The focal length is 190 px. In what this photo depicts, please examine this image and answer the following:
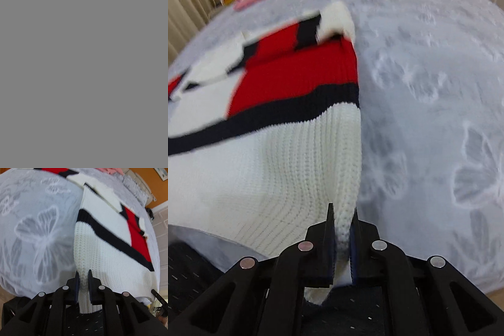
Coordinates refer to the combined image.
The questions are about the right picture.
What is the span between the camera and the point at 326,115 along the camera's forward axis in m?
0.17

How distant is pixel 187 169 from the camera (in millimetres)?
211

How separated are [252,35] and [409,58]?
43.8cm

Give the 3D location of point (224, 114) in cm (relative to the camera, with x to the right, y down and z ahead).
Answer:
(-16.6, -7.8, 23.7)

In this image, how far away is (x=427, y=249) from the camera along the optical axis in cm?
15.2

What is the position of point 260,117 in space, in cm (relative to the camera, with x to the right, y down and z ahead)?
(-9.2, -6.1, 20.9)

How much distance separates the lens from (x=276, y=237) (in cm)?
14.6

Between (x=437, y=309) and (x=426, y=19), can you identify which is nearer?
(x=437, y=309)

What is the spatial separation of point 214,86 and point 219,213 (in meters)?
0.26

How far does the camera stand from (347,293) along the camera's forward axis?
139mm

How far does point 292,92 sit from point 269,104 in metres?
0.03

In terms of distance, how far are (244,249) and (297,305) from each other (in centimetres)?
17.1

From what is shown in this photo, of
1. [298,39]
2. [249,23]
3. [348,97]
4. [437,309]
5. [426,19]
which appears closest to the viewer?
[437,309]

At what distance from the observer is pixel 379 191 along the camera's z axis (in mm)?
184

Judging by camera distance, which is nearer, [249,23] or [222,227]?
[222,227]

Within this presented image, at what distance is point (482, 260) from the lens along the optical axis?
134 millimetres

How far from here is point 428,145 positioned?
0.635 ft

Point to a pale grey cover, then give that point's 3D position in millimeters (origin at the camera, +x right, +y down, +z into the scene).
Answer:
(478, 129), at (183, -49, 188)
